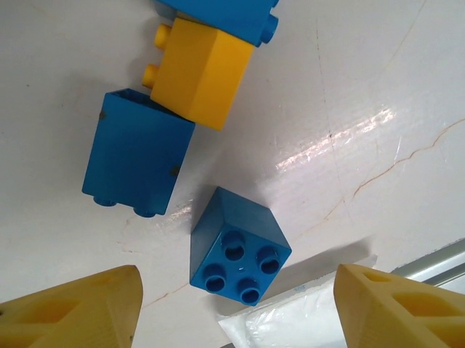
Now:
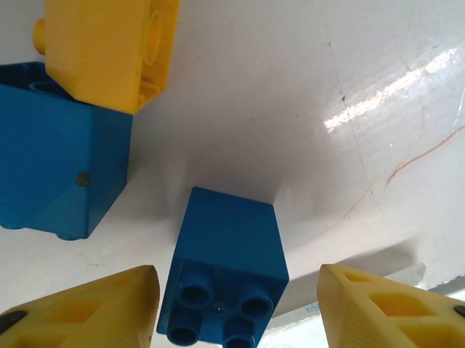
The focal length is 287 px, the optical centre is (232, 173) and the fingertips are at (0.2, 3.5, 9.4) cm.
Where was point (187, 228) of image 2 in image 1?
[228, 208]
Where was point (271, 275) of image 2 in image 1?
[282, 245]
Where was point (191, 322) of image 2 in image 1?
[223, 275]
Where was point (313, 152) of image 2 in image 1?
[307, 170]
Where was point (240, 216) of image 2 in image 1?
[254, 211]
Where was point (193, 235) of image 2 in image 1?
[233, 213]
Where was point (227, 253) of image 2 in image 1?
[257, 230]
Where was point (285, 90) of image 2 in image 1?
[295, 127]
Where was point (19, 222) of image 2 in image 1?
[113, 199]
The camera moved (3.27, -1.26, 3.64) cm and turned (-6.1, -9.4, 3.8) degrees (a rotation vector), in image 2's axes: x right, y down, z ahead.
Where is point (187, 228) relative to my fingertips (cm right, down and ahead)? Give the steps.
Match in image 1: (228, 208)
Lens distortion: small
Without the rotation = (228, 208) rotated by (6.1, 9.4, -3.8) degrees = (277, 176)
Parallax in x = 277 − 187 = 90 px
Pixels from centre = 277 − 232 = 45 px
Depth = (focal length × move right − pixels from centre × move ahead) ÷ parallax = (287 × 3.27 − 45 × 3.64) ÷ 90 = (938.49 − 163.8) ÷ 90 = 774.69 ÷ 90 = 8.6 cm
Right of the camera = (x − centre x) × depth ÷ focal length = (187 − 232) × 8.6 ÷ 287 = -1.3 cm
Down from the camera = (y − centre y) × depth ÷ focal length = (228 − 173) × 8.6 ÷ 287 = 1.6 cm
Offset = (right, down, depth) − fingertips = (-1.3, 1.6, 8.6) − (0.2, 3.5, 9.4) = (-1.5, -1.9, -0.8) cm
Between the fingers? no
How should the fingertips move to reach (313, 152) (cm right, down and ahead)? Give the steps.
Match in image 1: (307, 170)
Lens distortion: small
Without the rotation = (307, 170) rotated by (6.1, 9.4, -3.8) degrees = (359, 131)
Parallax in x = 359 − 313 = 46 px
Pixels from centre = 359 − 232 = 127 px
Depth = (focal length × move right − pixels from centre × move ahead) ÷ parallax = (287 × 3.27 − 127 × 3.64) ÷ 46 = (938.49 − 462.28) ÷ 46 = 476.21 ÷ 46 = 10.4 cm
Right of the camera = (x − centre x) × depth ÷ focal length = (313 − 232) × 10.4 ÷ 287 = 2.9 cm
Down from the camera = (y − centre y) × depth ÷ focal length = (152 − 173) × 10.4 ÷ 287 = -0.8 cm
Offset = (right, down, depth) − fingertips = (2.9, -0.8, 10.4) − (0.2, 3.5, 9.4) = (2.7, -4.3, 1.0) cm
Between the fingers? no
